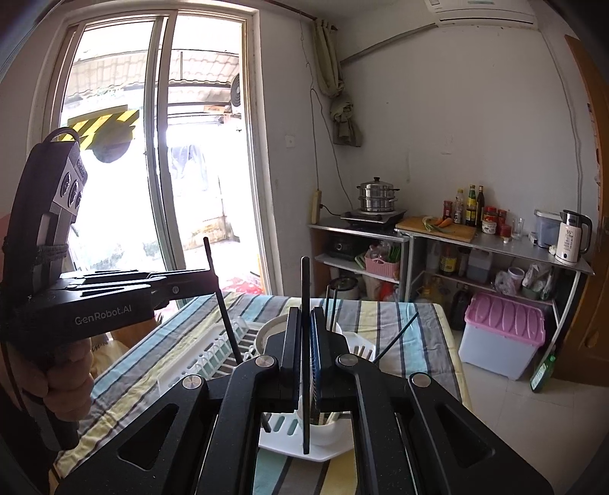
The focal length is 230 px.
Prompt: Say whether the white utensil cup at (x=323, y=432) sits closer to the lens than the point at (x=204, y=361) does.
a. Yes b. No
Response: a.

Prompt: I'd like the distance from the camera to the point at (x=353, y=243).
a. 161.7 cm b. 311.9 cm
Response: a.

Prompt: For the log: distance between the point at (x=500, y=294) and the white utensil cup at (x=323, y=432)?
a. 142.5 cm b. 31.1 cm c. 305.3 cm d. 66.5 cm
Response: a.

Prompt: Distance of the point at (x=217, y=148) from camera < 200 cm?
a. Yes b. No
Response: b.

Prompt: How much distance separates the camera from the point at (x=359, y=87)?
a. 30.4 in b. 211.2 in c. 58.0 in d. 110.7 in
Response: c.

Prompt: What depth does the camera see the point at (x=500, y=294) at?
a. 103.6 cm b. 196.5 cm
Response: a.

